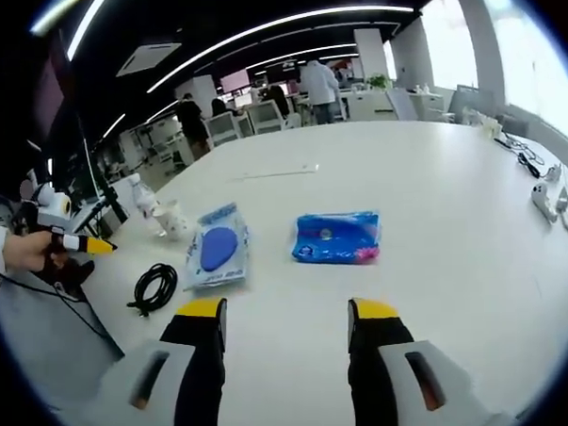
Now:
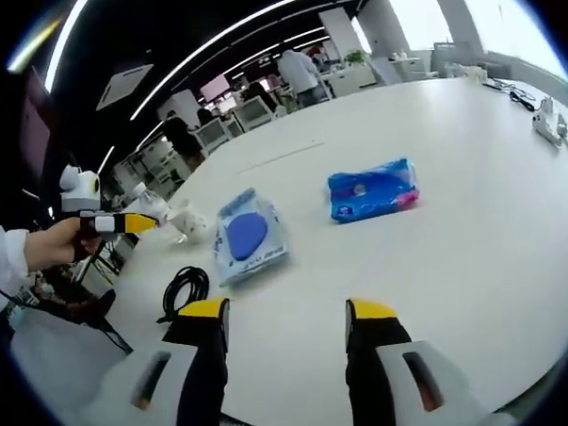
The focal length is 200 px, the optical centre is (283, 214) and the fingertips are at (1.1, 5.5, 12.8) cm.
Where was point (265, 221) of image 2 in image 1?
[236, 239]
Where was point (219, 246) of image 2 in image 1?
[192, 251]
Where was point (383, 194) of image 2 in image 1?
[346, 244]
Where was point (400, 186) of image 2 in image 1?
[364, 239]
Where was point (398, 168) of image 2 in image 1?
[369, 222]
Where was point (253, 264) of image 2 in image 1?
[214, 279]
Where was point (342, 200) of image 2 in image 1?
[308, 239]
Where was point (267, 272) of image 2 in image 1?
[224, 288]
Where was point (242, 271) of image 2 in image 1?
[203, 283]
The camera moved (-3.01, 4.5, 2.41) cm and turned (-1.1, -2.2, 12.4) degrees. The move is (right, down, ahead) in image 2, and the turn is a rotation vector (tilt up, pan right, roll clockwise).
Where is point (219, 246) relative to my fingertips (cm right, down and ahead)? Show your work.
Same point in image 1: (192, 251)
Lens distortion: too large to triangulate
Depth by eye ≈ 34.7 cm
Right of the camera ≈ -11.8 cm
Down from the camera ≈ 5.8 cm
Offset = (right, down, depth) - fingertips = (-11.8, 5.8, 34.7) - (1.1, 5.5, 12.8) = (-12.9, 0.3, 21.9) cm
Would closing now pinch that exact spot? no
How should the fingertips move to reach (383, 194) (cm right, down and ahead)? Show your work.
Same point in image 1: (346, 244)
Lens distortion: too large to triangulate
Depth by eye ≈ 25.5 cm
Right of the camera ≈ 14.1 cm
Down from the camera ≈ -2.8 cm
Offset = (right, down, depth) - fingertips = (14.1, -2.8, 25.5) - (1.1, 5.5, 12.8) = (13.0, -8.3, 12.7) cm
Would closing now pinch that exact spot? no
